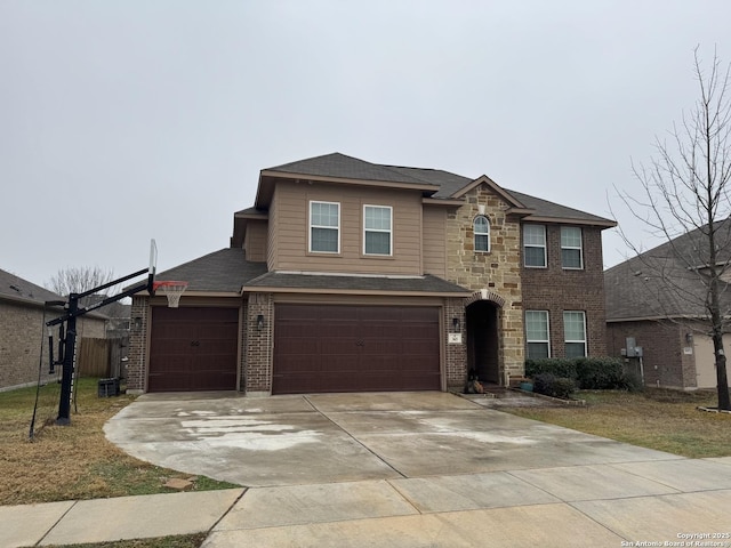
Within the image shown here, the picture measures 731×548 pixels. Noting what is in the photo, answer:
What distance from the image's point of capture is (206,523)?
14.1ft

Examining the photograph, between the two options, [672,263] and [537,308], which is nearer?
[537,308]

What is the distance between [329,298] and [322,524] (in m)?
9.46

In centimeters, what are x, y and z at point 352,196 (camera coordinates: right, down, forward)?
(-40, -233, 1461)

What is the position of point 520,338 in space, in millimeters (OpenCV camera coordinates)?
(5195, 2166, 16250)

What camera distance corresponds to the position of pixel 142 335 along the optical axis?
1380cm

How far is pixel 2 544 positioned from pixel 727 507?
22.2 feet

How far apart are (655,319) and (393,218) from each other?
10.5 meters

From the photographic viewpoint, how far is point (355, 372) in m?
13.7

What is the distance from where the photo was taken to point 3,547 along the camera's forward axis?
150 inches

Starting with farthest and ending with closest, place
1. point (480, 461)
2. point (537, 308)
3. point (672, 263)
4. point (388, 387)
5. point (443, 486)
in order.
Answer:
point (672, 263) → point (537, 308) → point (388, 387) → point (480, 461) → point (443, 486)

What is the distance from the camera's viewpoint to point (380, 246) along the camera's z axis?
1480 cm

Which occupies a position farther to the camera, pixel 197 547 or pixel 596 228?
pixel 596 228

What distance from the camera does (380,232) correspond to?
14.8 meters

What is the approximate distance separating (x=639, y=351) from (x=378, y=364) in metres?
10.9

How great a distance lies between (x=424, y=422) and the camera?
9773 mm

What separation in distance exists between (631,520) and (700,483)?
76.2 inches

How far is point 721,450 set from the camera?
7.75 metres

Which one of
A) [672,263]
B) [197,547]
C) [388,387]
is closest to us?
[197,547]

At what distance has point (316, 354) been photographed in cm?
1354

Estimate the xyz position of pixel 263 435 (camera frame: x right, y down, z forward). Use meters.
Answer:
(-1.75, 2.76, 8.27)

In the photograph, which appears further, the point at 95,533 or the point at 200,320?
the point at 200,320

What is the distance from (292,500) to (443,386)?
987 cm
